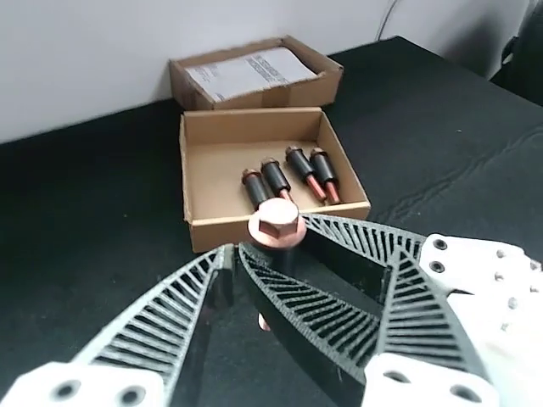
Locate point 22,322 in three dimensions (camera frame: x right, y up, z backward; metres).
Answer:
(-0.206, -0.107, -0.330)

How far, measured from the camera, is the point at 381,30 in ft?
2.448

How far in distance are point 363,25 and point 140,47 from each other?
42.0cm

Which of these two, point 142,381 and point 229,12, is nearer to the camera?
point 142,381

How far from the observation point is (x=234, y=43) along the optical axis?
0.592 meters

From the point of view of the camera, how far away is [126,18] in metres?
0.487

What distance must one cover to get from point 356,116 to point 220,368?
0.388m

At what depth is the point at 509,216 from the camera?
46.5cm

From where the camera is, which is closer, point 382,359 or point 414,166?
point 382,359

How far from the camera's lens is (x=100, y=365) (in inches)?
3.19

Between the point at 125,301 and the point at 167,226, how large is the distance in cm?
8.7

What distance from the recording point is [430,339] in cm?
8.4

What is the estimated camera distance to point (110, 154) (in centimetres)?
45.8

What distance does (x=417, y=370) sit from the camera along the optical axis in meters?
0.075

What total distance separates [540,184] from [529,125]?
119 mm

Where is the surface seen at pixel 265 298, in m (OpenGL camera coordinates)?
(0.001, -0.029, -0.112)

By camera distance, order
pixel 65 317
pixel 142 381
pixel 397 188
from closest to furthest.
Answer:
pixel 142 381, pixel 65 317, pixel 397 188

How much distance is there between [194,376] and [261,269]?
39 mm

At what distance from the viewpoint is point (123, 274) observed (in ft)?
1.200

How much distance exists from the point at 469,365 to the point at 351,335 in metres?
0.027

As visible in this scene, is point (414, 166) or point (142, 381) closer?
point (142, 381)

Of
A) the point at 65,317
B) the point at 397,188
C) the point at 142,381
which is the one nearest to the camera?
the point at 142,381

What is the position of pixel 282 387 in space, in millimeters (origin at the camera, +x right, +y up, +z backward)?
(16, -152, -310)
